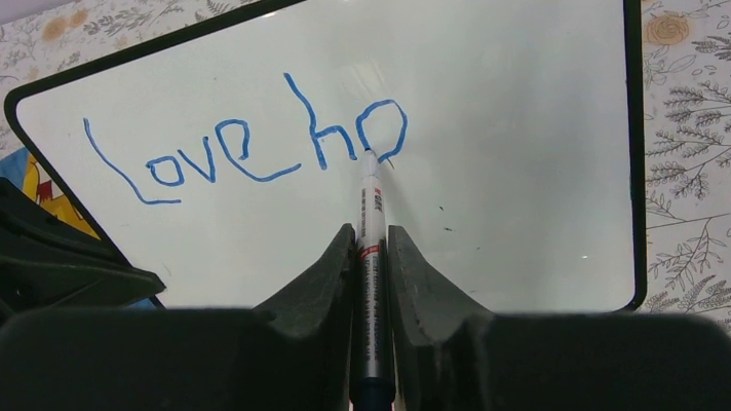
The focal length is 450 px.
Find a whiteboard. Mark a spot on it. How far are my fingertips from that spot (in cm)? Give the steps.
Where the fingertips would meet: at (374, 236), depth ≈ 14.9 cm
Whiteboard: at (450, 63), depth ≈ 17.2 cm
Forward = object depth − fingertip depth = 17.2 − 14.9 = 2.3 cm
Right of the fingertips ≈ 2.9 cm
Down from the fingertips ≈ -6.4 cm
Total distance = √(forward² + right² + down²) = √(2.3² + 2.9² + (-6.4)²) = 7.4 cm
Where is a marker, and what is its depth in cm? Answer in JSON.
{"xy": [371, 386], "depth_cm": 9.0}
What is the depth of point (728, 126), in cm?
28.9
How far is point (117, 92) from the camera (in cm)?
20.6
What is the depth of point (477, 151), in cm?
19.2
